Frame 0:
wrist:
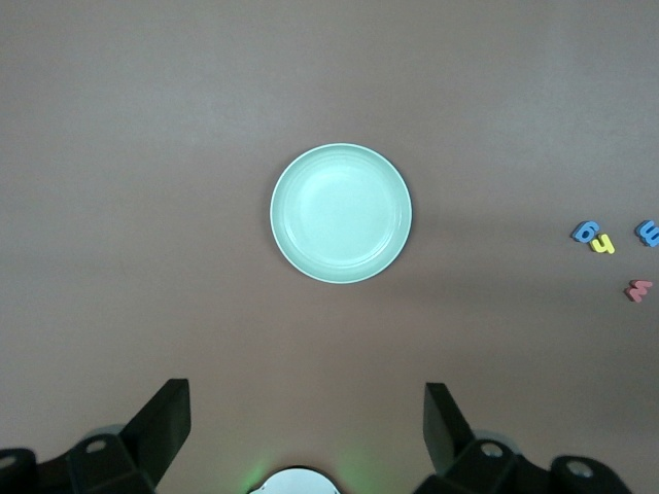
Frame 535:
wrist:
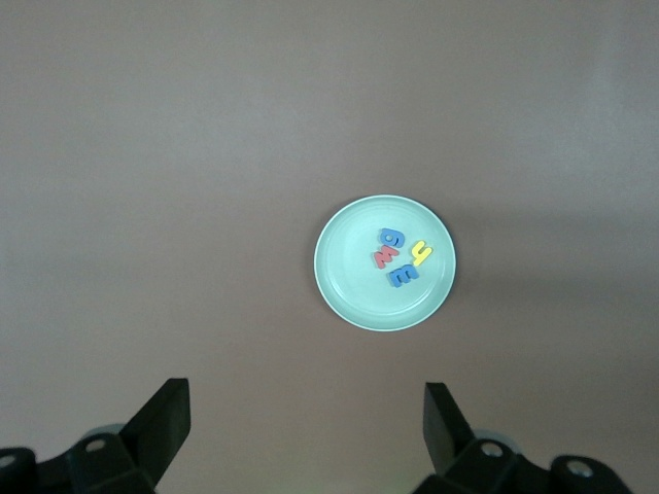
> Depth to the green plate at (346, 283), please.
Approx. 60.1 cm
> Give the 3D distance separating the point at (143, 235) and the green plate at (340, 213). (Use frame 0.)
Approx. 29.9 cm
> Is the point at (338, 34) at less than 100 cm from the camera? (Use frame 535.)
Yes
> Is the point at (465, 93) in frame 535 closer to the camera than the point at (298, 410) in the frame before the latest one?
Yes
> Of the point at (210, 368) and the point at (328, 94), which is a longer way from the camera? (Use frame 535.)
The point at (210, 368)
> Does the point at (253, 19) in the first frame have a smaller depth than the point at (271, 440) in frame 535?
Yes
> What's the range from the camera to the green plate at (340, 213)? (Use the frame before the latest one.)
Approx. 58.5 cm
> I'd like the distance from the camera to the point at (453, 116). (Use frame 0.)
Approx. 55.6 cm
